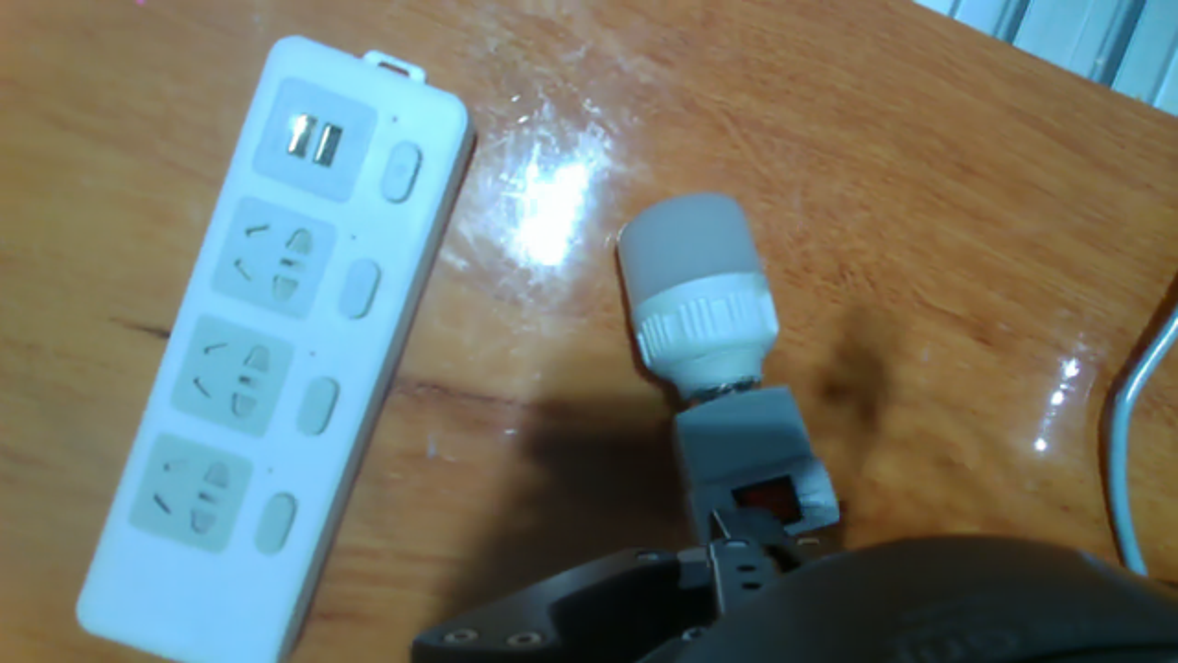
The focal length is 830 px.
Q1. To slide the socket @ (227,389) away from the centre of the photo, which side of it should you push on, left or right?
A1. right

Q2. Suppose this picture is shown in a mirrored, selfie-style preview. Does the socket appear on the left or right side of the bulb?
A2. right

